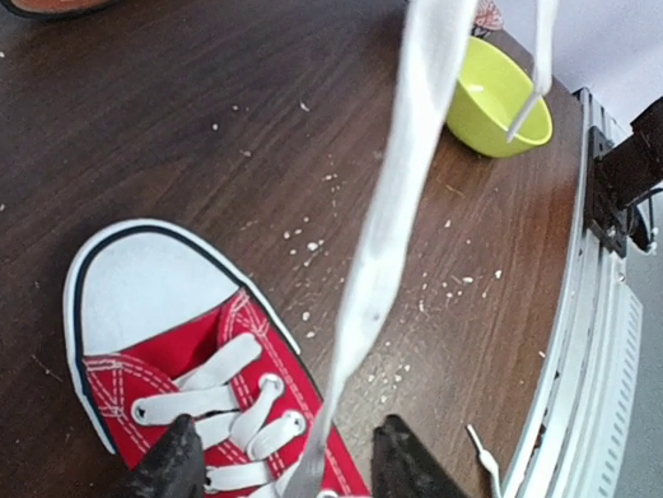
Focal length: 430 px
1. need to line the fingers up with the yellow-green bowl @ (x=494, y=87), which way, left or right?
right
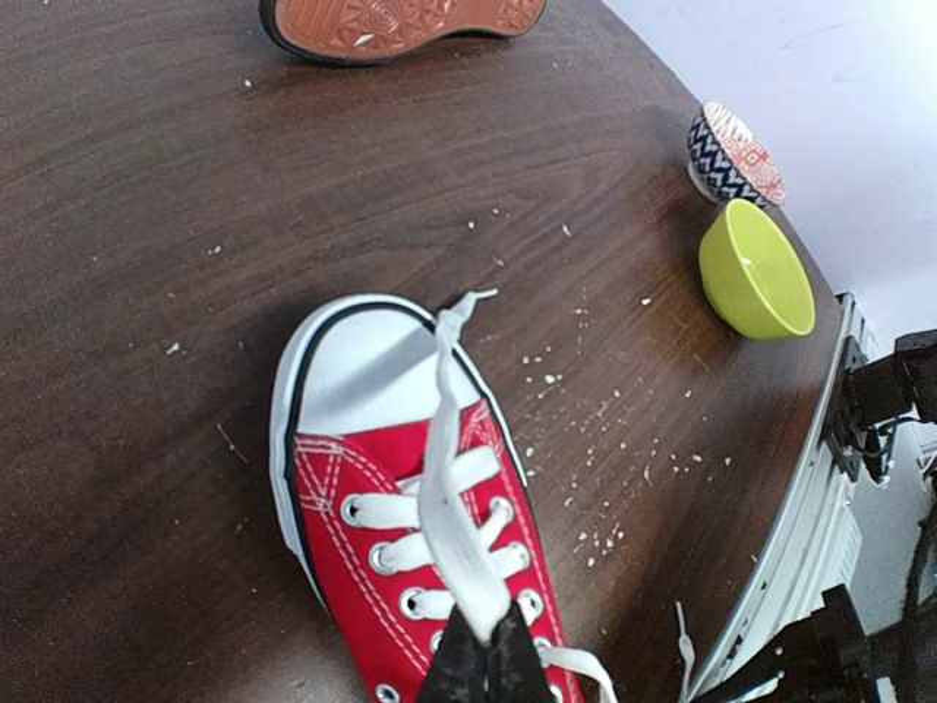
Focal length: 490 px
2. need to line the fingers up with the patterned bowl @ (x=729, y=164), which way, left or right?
right
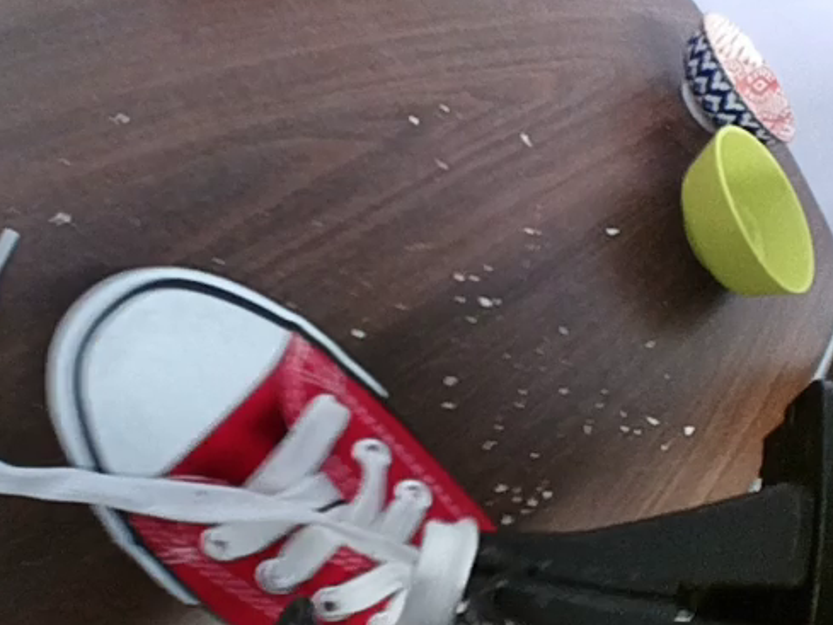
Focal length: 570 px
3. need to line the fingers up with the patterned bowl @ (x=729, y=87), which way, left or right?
right
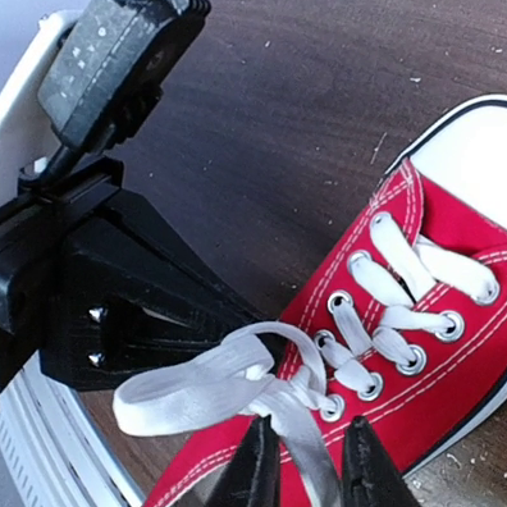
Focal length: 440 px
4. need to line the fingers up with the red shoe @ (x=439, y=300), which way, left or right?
right
